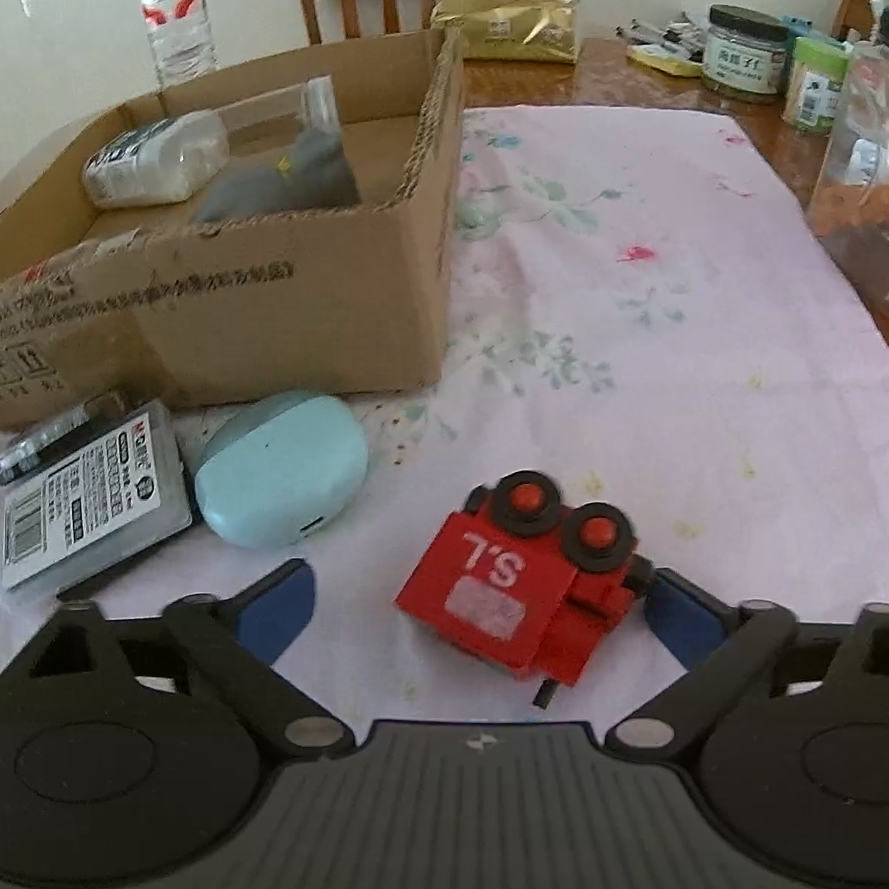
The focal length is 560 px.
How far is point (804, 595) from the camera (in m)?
0.146
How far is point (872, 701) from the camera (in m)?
0.053
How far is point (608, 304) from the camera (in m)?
0.220
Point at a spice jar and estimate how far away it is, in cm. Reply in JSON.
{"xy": [748, 41], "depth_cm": 32.4}
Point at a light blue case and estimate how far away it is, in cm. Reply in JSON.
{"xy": [284, 465], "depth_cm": 15.9}
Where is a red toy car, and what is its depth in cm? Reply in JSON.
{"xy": [527, 581], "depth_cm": 12.8}
